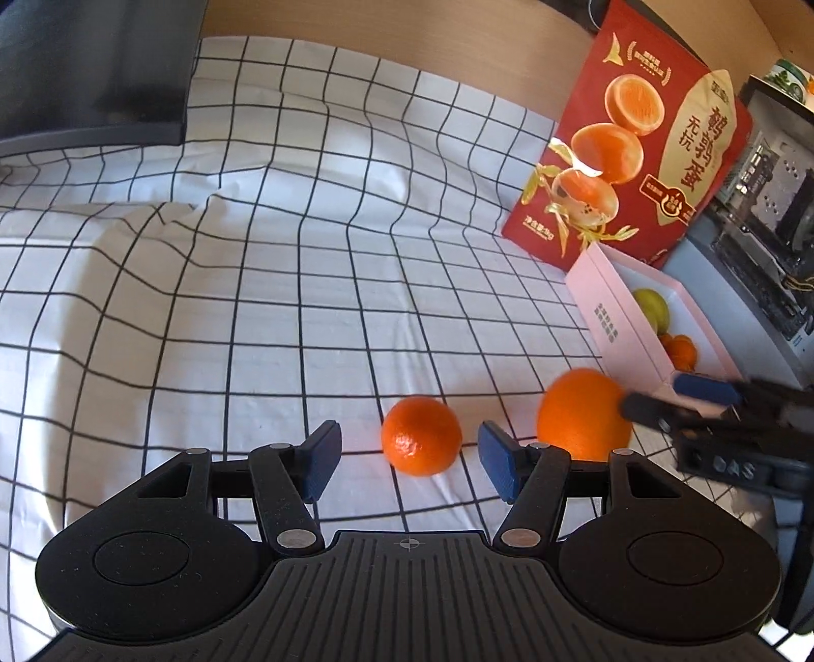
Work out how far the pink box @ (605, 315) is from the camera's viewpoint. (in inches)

14.4 in

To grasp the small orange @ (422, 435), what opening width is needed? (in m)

0.046 m

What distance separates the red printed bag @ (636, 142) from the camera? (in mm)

332 mm

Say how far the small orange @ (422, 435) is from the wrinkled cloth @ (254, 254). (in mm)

206 mm

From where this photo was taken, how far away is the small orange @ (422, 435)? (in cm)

19.4 cm

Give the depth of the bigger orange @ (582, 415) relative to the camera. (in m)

0.206 m

